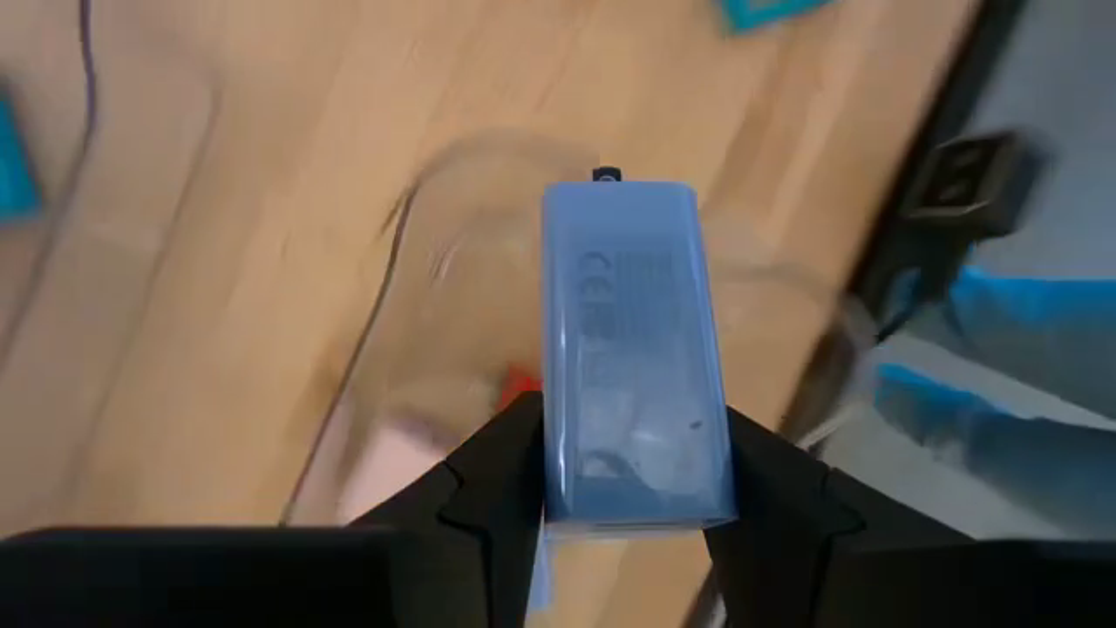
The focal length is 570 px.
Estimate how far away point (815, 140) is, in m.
0.303
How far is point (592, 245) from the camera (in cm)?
9.1
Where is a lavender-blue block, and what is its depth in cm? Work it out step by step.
Pixel: (628, 349)
Opposite edges: (624, 182), (642, 531)
Apparent size = sqrt((642 - 624)^2 + (531 - 182)^2) = 349 px
Physical size: about 5.5 cm
Distance = focal length * physical size / apparent size = 570 * 5.5 / 349 = 9.0 cm
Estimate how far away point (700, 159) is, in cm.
29.2
